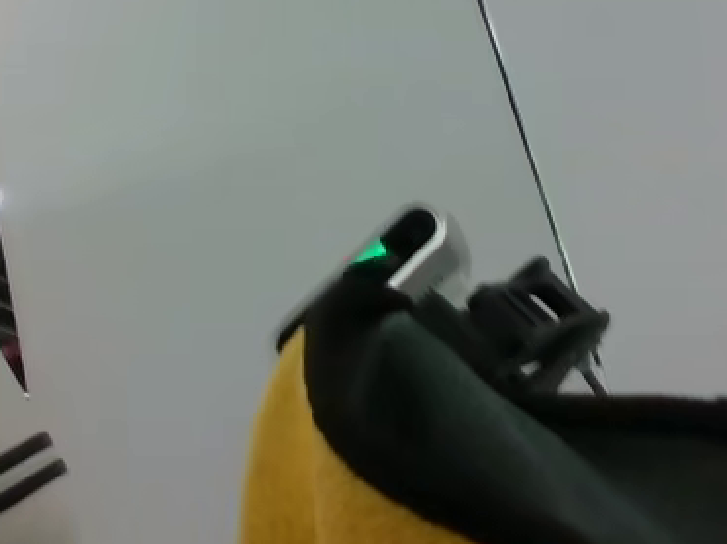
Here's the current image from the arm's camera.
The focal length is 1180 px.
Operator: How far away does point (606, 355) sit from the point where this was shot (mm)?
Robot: 796 millimetres
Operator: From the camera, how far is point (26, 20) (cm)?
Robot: 92 centimetres
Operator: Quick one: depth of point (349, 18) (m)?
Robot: 0.88 metres
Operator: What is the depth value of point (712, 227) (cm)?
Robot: 80 centimetres
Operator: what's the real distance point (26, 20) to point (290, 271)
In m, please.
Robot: 0.30 metres
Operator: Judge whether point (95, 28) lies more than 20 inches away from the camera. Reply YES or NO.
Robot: YES
